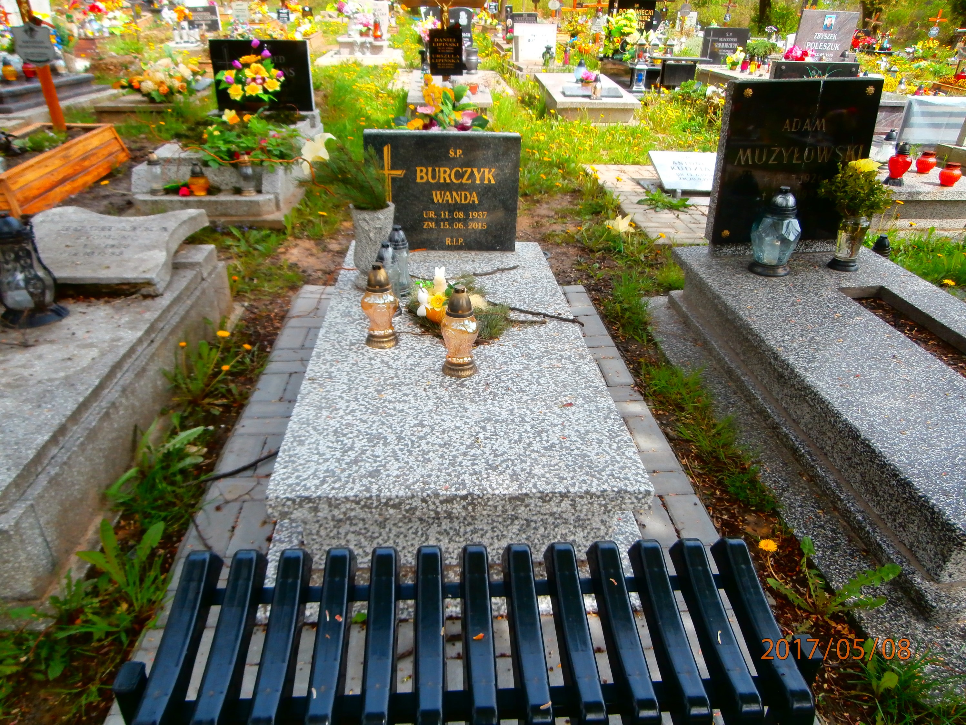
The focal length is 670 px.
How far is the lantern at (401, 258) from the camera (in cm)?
230.2
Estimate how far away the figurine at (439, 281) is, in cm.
220.5
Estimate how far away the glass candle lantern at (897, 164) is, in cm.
405.9
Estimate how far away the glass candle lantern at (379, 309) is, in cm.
194.8
